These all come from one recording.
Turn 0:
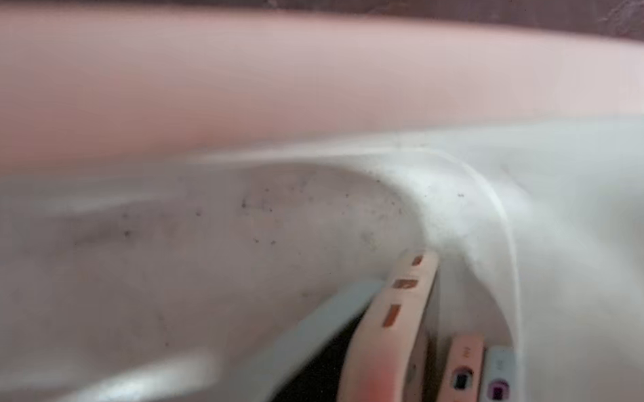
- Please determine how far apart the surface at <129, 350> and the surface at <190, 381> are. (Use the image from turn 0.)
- Roughly 1.7 centimetres.
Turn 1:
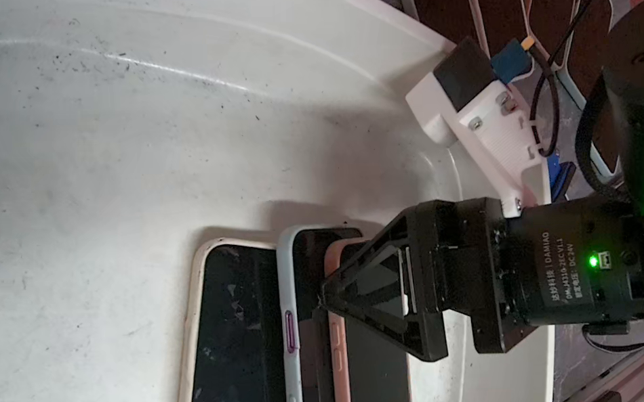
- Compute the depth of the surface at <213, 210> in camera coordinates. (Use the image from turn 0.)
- Roughly 11.3 centimetres.
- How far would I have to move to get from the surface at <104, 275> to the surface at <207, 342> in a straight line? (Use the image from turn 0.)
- Roughly 2.9 centimetres.
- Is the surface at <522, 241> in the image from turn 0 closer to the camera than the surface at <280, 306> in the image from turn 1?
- Yes.
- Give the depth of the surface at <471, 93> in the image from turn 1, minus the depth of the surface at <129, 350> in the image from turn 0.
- 13.1 centimetres.
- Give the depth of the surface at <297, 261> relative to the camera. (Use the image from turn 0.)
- Roughly 12.5 centimetres.
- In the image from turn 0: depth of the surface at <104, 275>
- Roughly 10.5 centimetres.
